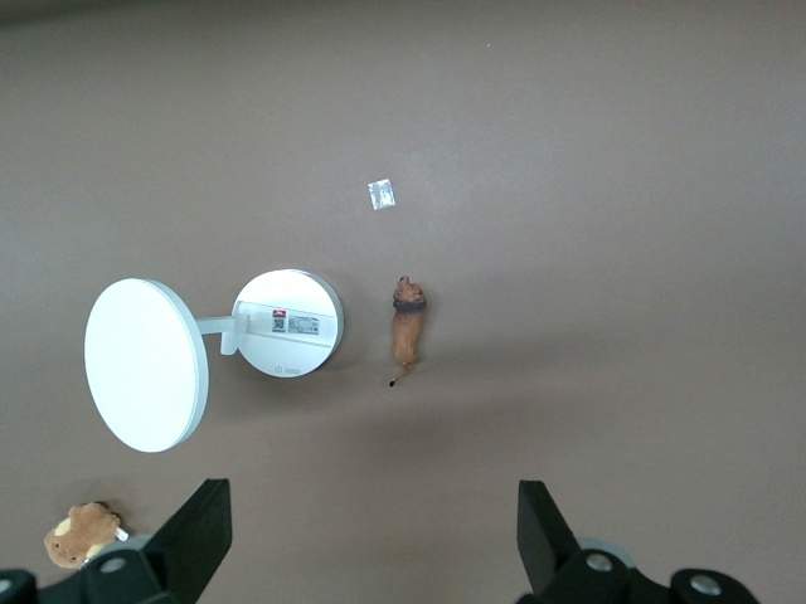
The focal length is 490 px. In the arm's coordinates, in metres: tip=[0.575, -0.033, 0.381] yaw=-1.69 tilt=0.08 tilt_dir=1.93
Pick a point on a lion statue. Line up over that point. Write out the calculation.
Lion statue: at (406, 334)
Going straight down, the gripper lands at: (420, 326)
Offset right in the picture ≈ -0.015 m
Offset up in the picture ≈ -0.008 m
Picture right, in the arm's axes = (cos(yaw), sin(yaw)) = (cos(-1.69), sin(-1.69)) = (-0.119, -0.993)
Picture up, in the arm's axes = (-sin(yaw), cos(yaw)) = (0.993, -0.119)
Move = offset right * picture right + offset up * picture up = -0.015 * (-0.119, -0.993) + (-0.008) * (0.993, -0.119) = (-0.006, 0.016) m
Goal = tip + move = (0.575, -0.033) + (-0.006, 0.016) = (0.569, -0.017) m
Distance to move = sqrt((-0.006)^2 + 0.016^2) = 0.017 m
Lined up before the move (within 0.02 m)? 0.017 < 0.02, so yes
